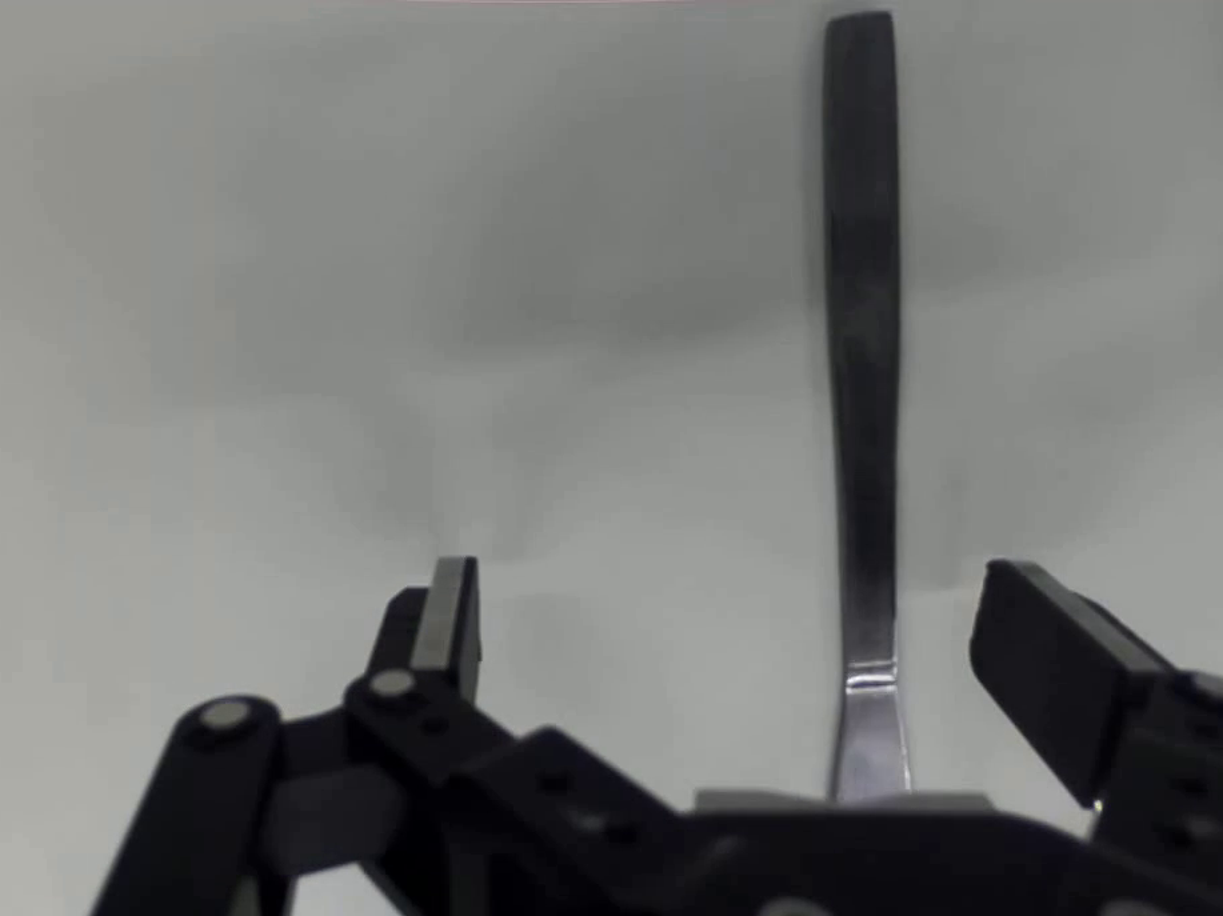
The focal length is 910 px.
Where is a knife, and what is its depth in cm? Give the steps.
Position in the image: (863, 346)
Edges: (831, 408), (897, 407)
Size in pixels = sqrt((897 - 831)**2 + (408 - 407)**2) = 66 px
Real size ~ 1.2 cm
Distance from the camera = focal length * real size / size in pixels = 910 * 1.2 / 66 = 16.5 cm
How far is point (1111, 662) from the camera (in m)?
0.119
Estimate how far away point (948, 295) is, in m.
0.156
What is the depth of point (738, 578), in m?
0.168
